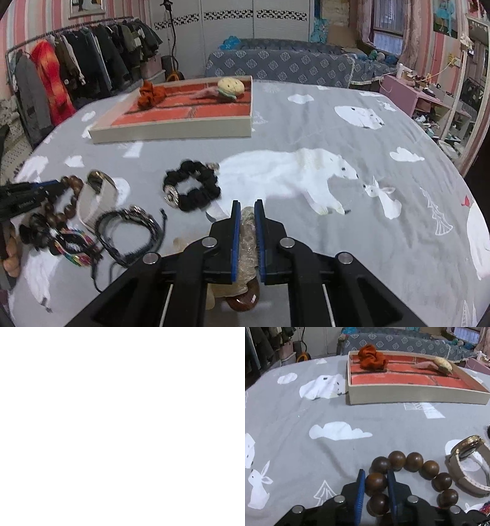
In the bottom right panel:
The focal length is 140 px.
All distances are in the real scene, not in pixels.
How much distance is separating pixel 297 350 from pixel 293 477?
3330 mm

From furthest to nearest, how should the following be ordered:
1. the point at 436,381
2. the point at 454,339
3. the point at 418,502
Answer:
the point at 454,339 > the point at 436,381 > the point at 418,502

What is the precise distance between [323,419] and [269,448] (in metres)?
0.09

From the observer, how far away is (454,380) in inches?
13.19

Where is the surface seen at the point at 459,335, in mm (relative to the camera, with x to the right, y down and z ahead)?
(2214, -2322, 2330)

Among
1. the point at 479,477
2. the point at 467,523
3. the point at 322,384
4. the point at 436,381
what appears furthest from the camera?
the point at 436,381

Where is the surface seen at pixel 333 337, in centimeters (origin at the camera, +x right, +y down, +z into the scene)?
(-84.4, -216.3, 282.3)

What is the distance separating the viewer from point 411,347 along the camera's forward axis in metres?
1.38

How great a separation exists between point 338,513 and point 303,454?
110 millimetres

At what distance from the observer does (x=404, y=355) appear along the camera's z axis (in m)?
0.40

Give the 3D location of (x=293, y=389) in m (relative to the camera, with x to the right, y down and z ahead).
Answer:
(-0.161, -0.082, 0.268)

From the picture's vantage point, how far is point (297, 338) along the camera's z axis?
98.63 inches

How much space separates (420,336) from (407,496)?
11.532 ft

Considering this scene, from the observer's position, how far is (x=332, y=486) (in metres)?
0.13

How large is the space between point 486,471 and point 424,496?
10.7 centimetres

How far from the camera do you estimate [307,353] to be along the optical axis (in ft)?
8.60

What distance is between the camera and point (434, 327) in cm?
268.1

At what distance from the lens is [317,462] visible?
148mm

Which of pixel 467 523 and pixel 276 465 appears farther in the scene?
pixel 276 465

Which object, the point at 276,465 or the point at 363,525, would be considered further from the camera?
the point at 276,465

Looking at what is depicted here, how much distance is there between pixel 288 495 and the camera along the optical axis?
0.379 feet

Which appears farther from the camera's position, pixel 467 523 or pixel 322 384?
pixel 322 384

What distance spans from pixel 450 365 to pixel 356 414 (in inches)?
13.74
